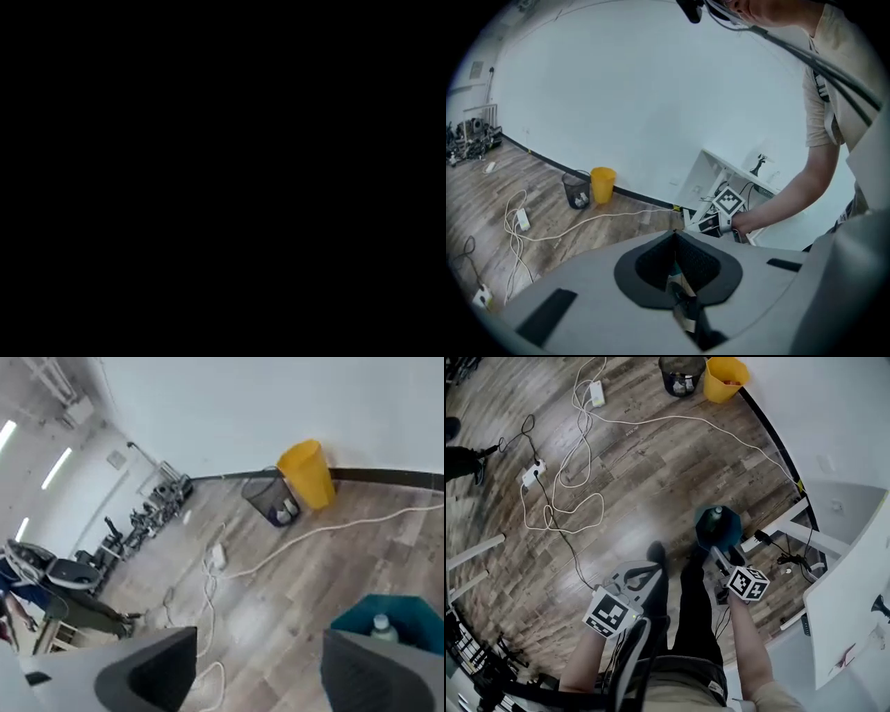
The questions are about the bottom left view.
**Question:** Judging from the image, how far is the surface at 214,407 from the bottle @ 383,625?
[A] 817 mm [B] 2613 mm [C] 4672 mm [D] 1461 mm
**Answer:** D

**Question:** Out of the surface at 98,459 and the bottle @ 383,625, which is closer in?
[A] the bottle @ 383,625 [B] the surface at 98,459
**Answer:** A

**Question:** Please report the distance between the lens and the surface at 293,696.
[A] 287 mm [B] 451 mm
**Answer:** B

**Question:** whether the surface at 214,407 is farther from the viewer than the surface at 152,594
[A] No [B] Yes
**Answer:** A

**Question:** Which has the larger depth value, the surface at 146,613 or the surface at 364,526?
[A] the surface at 146,613 [B] the surface at 364,526
**Answer:** A

**Question:** How far does the surface at 251,378 lie from the point of view of this shot?
[A] 155 mm [B] 339 mm [C] 741 mm
**Answer:** C

**Question:** Not the pixel distance, the real one: how far is the surface at 293,696 from the surface at 152,594?
[A] 3670 mm [B] 1699 mm [C] 1156 mm [D] 2497 mm
**Answer:** B

